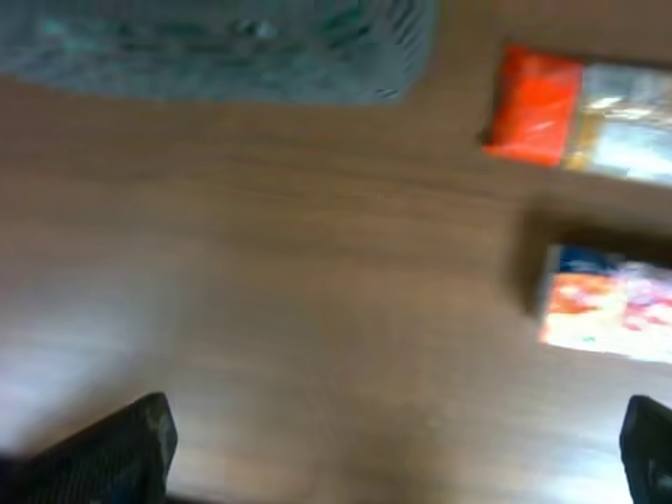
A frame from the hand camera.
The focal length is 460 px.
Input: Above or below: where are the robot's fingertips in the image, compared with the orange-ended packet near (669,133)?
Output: Below.
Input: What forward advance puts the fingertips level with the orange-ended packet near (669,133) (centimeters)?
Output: About 27.3 cm.
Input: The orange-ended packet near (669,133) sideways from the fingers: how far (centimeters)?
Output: Right: 20.0 cm.
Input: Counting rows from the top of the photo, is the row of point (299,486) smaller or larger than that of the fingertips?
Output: Larger.
